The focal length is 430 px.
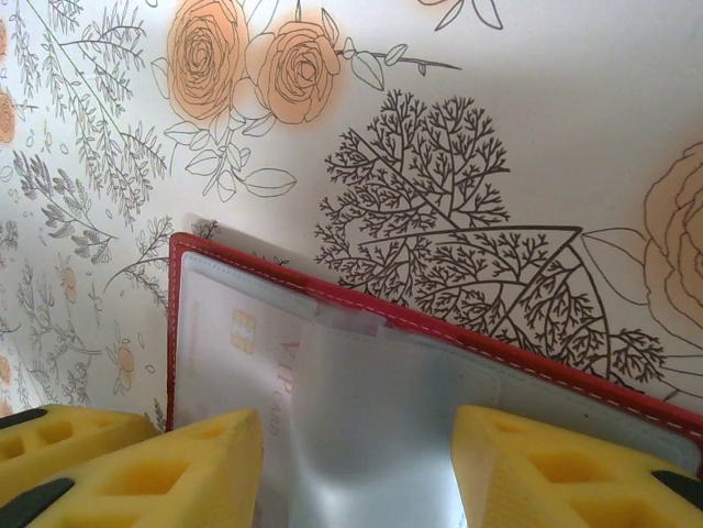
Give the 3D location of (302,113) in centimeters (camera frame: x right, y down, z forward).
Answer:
(-1.4, -4.0, 11.4)

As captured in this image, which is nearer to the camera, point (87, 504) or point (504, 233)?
point (87, 504)

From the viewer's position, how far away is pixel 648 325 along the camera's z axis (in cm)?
7.5

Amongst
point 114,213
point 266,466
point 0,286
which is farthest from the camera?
point 0,286

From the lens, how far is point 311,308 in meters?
0.112

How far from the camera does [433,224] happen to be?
9.6cm

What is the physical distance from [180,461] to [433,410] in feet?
0.176

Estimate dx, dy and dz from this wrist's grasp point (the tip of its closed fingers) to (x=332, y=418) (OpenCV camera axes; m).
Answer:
(-0.007, 0.002, 0.011)

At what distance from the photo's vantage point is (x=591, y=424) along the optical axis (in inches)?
3.16

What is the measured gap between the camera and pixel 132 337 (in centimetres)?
18.0

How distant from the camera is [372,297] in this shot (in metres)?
0.108

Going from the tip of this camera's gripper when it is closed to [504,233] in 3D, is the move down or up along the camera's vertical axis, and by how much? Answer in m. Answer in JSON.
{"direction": "up", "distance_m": 0.042}

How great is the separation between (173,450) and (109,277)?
0.140 m

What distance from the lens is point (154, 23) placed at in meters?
0.147

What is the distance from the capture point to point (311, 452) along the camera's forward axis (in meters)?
0.108

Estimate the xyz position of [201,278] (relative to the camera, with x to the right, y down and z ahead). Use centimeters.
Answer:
(-4.8, 0.5, 13.4)

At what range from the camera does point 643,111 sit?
2.84 inches

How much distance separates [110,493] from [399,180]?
0.080m

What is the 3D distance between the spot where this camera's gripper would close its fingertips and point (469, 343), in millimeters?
30

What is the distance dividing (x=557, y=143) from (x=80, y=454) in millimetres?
169

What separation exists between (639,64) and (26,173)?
27.1 centimetres

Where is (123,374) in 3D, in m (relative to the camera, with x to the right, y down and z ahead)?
(-0.103, 0.049, 0.189)

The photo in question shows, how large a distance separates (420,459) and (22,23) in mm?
262

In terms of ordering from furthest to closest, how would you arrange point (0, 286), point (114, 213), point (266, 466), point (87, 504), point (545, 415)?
point (0, 286) → point (114, 213) → point (266, 466) → point (545, 415) → point (87, 504)

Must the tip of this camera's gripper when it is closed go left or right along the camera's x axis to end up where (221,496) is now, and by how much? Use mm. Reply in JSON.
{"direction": "left", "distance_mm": 22}

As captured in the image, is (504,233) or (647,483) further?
(504,233)

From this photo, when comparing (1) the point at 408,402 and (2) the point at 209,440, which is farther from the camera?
(1) the point at 408,402
